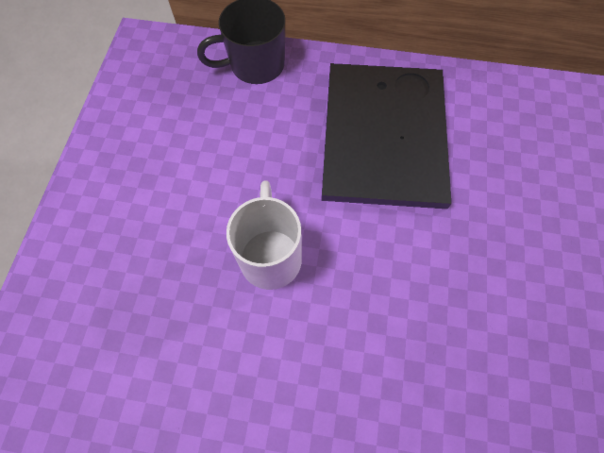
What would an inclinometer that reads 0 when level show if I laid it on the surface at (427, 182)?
approximately 0°
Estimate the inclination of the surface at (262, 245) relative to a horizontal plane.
approximately 0°
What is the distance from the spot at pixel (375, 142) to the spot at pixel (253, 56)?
approximately 7.6 in
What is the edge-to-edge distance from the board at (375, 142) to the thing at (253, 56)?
approximately 2.6 in
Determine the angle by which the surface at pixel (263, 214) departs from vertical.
approximately 0°
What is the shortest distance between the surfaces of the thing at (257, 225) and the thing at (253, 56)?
approximately 7.3 in
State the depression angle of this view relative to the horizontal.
approximately 68°
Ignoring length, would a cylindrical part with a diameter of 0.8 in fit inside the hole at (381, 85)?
no
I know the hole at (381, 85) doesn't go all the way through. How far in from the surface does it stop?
approximately 0.2 in
